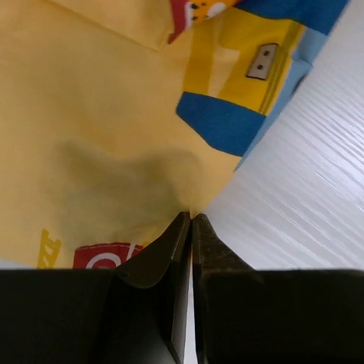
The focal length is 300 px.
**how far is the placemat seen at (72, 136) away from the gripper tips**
6.8 cm

